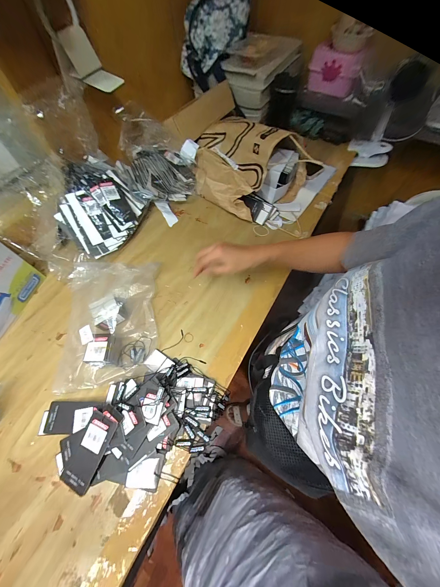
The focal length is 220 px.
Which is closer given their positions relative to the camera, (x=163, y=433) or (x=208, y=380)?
(x=163, y=433)

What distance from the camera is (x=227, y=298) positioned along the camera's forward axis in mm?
495

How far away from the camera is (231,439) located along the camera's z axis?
109.5 centimetres

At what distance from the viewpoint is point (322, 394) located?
22.6 cm

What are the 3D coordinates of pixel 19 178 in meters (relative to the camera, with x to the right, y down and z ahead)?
(-0.431, -0.247, 0.466)

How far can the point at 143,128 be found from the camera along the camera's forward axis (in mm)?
566

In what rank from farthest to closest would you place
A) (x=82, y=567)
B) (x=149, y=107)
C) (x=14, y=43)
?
(x=149, y=107) > (x=14, y=43) > (x=82, y=567)

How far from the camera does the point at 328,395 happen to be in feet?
0.721

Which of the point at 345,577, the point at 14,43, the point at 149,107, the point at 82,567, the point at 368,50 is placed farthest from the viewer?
the point at 149,107

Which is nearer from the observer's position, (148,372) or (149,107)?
(148,372)

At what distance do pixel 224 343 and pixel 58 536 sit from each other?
1.207 feet

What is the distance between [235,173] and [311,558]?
0.813m

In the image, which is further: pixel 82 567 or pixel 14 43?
pixel 14 43

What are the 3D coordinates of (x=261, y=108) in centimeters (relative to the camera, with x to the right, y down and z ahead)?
(13.9, -62.0, 72.6)

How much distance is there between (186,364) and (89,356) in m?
0.168

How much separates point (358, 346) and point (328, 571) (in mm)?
468

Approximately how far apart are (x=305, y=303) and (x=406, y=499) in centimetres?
91.1

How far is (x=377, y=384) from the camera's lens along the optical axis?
19.2cm

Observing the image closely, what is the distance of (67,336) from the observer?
44.7cm

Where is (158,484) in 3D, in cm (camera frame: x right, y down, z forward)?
(-9.4, 29.5, 33.5)

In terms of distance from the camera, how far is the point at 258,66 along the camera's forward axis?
25.22 inches

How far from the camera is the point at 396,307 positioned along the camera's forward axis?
19.6 centimetres

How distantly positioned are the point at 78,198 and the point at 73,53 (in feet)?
0.937
